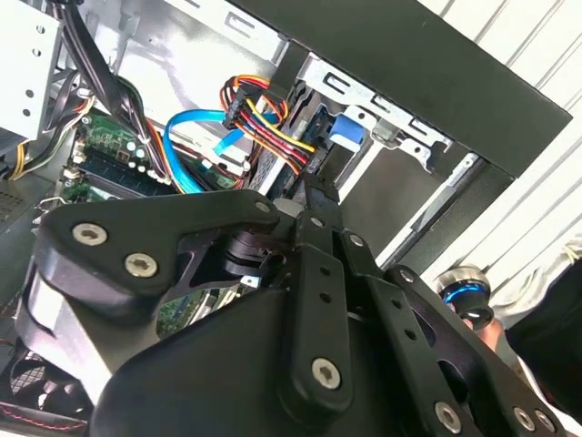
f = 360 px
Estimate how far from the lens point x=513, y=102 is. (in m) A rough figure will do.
Point x=513, y=102 sits about 0.16 m away.
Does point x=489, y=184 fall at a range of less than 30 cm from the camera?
yes
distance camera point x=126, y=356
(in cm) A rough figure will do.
Estimated at 6 cm.
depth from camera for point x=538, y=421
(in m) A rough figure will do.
Estimated at 0.08 m.
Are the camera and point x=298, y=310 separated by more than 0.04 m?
yes
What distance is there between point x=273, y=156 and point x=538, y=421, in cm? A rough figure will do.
approx 18 cm
